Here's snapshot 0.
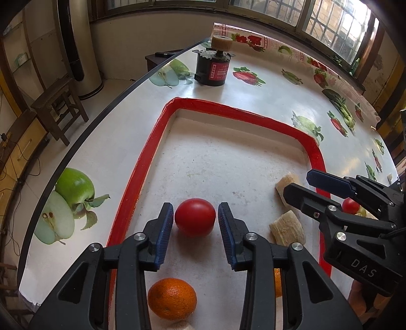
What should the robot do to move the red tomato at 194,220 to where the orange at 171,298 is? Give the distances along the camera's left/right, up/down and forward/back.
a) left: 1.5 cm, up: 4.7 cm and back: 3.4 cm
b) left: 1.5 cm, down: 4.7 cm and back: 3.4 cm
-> b
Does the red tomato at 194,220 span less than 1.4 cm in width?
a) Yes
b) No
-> b
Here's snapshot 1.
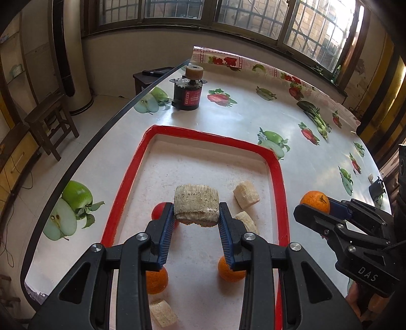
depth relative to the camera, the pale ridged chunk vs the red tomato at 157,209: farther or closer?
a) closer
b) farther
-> a
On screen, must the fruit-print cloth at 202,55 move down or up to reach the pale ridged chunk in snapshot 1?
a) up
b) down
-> b
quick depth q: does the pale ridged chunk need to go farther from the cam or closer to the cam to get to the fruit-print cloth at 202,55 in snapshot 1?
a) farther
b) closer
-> a
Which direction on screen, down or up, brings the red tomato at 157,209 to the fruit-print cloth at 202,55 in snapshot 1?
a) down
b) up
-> b
